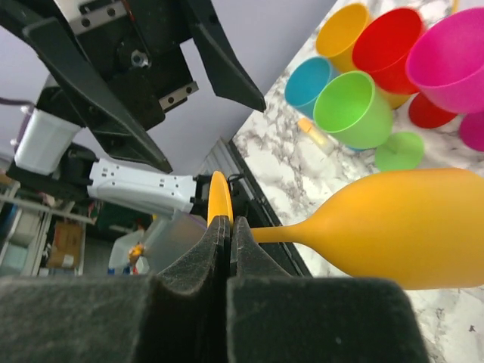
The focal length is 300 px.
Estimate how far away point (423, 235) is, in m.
0.161
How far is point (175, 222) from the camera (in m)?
0.934
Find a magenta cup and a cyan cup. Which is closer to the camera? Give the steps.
Magenta cup: pixel (444, 64), depth ≈ 32.7 cm
Cyan cup: pixel (310, 79), depth ≈ 46.4 cm
Comparison: 32.7 < 46.4
Closer to the camera: magenta cup
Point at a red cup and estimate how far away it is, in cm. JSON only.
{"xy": [426, 115], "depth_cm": 44.7}
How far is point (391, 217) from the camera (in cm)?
16.3
